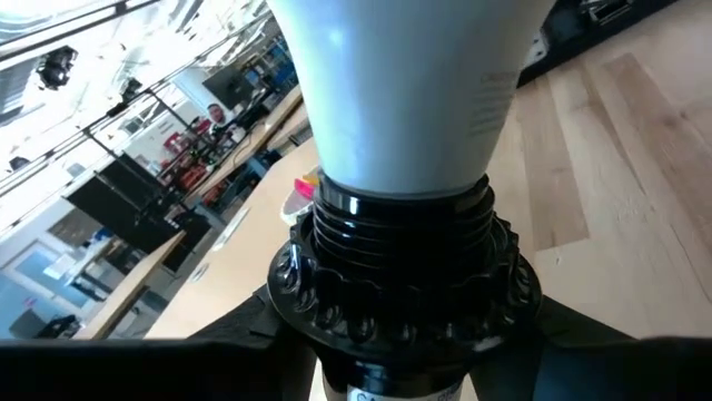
<question>Is the separation between the black ribbed socket located at (406,262) and the tool tip below 3cm?
[1] No
[2] Yes</question>
<answer>1</answer>
